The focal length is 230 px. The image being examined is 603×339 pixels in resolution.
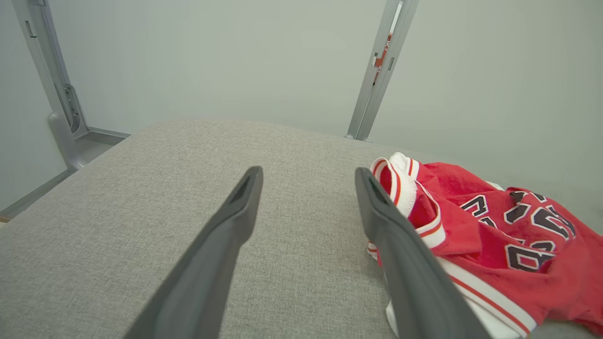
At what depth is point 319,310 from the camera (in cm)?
18.5

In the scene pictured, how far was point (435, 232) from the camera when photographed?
0.191 metres

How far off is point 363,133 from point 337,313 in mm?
660

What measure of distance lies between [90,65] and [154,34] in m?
0.275

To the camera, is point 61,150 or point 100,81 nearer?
point 61,150

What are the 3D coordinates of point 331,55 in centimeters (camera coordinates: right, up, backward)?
(8.7, 30.6, -65.9)

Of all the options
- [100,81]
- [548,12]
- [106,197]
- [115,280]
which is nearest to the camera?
[115,280]

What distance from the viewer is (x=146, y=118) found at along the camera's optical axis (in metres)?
0.820

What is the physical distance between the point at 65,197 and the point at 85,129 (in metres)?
0.853

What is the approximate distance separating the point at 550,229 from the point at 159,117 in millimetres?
986

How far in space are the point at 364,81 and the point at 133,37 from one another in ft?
2.331

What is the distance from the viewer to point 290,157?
356mm

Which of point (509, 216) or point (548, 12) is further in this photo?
point (548, 12)

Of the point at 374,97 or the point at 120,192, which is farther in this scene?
the point at 374,97

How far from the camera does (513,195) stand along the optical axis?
0.273 m

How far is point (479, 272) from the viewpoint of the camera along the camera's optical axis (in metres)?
0.192

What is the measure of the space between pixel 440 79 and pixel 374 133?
0.803 ft

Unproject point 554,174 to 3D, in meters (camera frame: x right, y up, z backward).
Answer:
(0.905, -0.046, -0.780)

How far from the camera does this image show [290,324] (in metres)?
0.175

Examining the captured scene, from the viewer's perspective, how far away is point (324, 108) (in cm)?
74.3

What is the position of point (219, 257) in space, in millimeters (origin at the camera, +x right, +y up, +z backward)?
(-23, -27, -66)

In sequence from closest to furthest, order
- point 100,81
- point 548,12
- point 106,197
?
point 106,197 < point 548,12 < point 100,81

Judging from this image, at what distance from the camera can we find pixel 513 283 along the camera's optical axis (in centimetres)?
18.4
